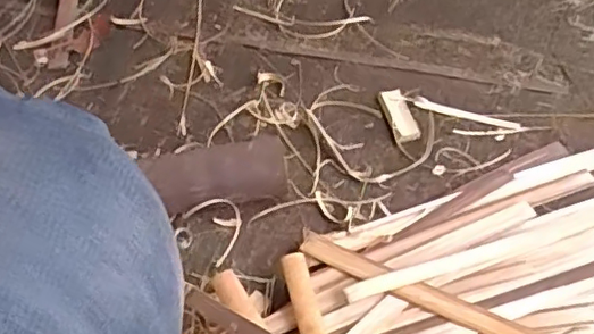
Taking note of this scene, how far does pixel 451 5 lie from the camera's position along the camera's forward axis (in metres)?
0.912

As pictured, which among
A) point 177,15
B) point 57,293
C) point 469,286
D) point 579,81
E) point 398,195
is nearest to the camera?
point 57,293

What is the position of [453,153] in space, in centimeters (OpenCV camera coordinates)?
(17.4, -1.4, 76.0)

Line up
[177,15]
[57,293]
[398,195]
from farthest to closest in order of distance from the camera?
[177,15] > [398,195] > [57,293]

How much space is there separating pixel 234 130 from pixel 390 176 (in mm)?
187

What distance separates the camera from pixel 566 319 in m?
0.611

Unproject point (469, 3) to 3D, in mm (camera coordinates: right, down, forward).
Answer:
(228, -215, 909)

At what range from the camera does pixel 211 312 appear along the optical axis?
24.71 inches

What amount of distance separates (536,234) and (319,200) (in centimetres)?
22.1

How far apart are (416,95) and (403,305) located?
267 millimetres

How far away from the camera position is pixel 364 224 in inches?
27.37

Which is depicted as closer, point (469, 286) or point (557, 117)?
point (469, 286)

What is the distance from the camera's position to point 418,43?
880 mm

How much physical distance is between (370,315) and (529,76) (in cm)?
38.6

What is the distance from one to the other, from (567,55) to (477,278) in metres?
0.359

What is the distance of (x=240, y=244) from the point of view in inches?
27.40

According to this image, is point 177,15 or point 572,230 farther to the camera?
point 177,15

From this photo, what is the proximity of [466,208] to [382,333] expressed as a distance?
172 mm

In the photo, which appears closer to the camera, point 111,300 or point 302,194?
point 111,300

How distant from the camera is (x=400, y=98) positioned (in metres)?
0.802

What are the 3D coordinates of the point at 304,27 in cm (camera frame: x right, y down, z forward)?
(1.0, -18.0, 88.9)

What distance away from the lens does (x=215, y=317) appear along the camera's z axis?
627 mm

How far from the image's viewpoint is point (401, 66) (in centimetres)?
85.3
